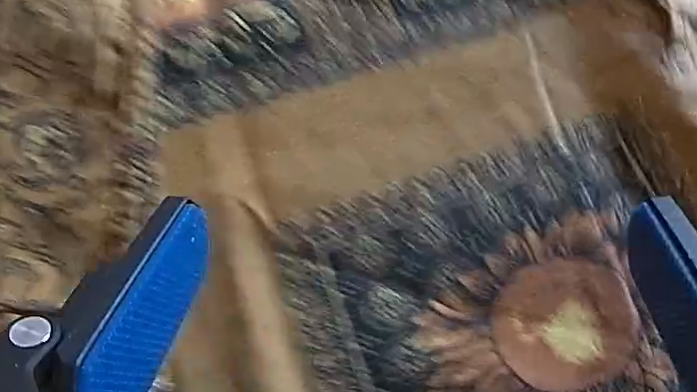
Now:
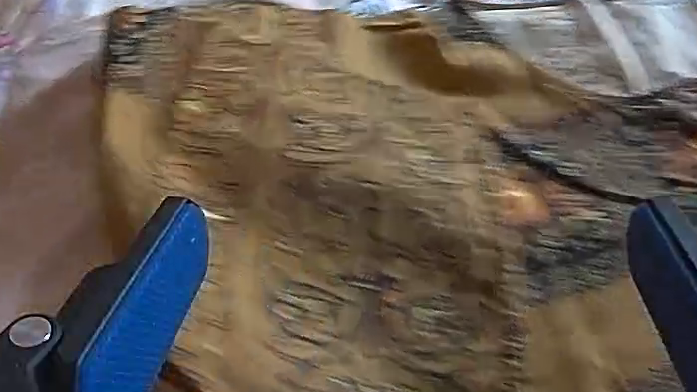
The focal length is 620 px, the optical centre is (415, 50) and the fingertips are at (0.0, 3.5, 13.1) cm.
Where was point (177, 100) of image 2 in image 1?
out of view
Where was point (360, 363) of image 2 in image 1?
out of view
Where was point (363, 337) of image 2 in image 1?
out of view
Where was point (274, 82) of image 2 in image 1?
out of view
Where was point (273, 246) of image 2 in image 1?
out of view
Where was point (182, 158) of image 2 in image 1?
out of view
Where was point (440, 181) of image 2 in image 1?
out of view
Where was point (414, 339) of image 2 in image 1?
[21, 164]
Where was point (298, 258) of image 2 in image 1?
out of view
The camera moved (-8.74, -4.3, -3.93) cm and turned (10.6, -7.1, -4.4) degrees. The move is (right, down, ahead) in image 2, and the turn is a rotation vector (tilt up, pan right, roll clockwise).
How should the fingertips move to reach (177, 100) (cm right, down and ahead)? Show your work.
Match in image 1: out of view, so can't triangulate
Estimated depth ≈ 20.7 cm
Right of the camera ≈ -8.4 cm
Down from the camera ≈ 1.8 cm
From the fingertips = (right, down, depth) - fingertips = (-8.4, 1.8, 20.7) - (0.0, 3.5, 13.1) = (-8.4, -1.7, 7.6) cm
Would closing now pinch that exact spot? no
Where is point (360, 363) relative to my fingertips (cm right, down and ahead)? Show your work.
Match in image 1: out of view, so can't triangulate
Estimated depth ≈ 16.6 cm
Right of the camera ≈ -1.6 cm
Down from the camera ≈ 9.2 cm
From the fingertips = (right, down, depth) - fingertips = (-1.6, 9.2, 16.6) - (0.0, 3.5, 13.1) = (-1.6, 5.7, 3.5) cm
Would closing now pinch that exact spot? no
